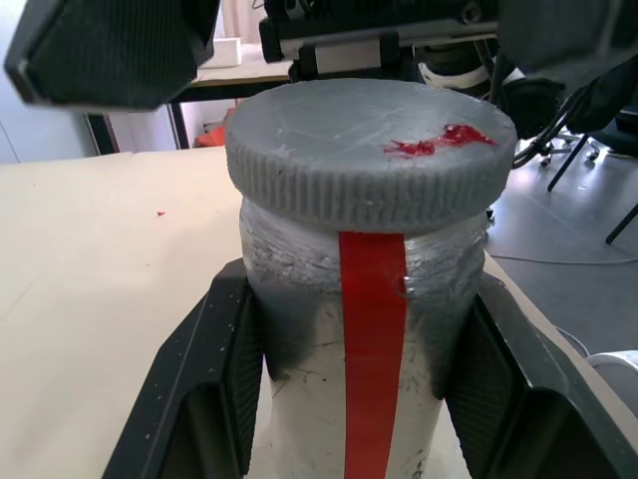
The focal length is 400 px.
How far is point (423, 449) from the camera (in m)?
0.086
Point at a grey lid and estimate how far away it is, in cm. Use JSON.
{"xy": [313, 155], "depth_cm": 5.6}
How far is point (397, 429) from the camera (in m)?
0.076
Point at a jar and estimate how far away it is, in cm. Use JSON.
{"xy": [357, 293], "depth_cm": 6.0}
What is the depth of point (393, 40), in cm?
9.9
